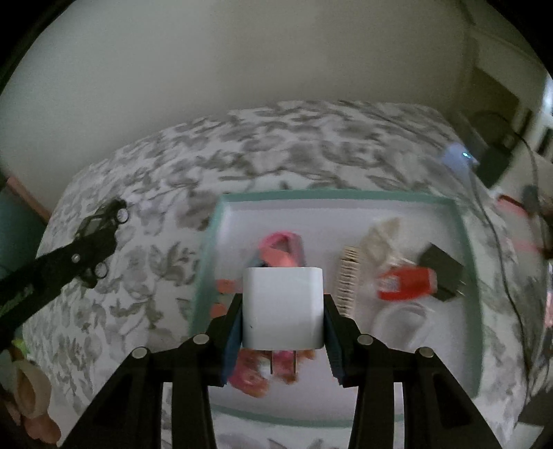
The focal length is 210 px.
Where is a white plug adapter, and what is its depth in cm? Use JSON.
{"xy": [283, 311], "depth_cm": 9.8}
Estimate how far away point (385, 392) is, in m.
0.049
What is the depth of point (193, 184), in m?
0.308
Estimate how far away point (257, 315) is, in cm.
9.8
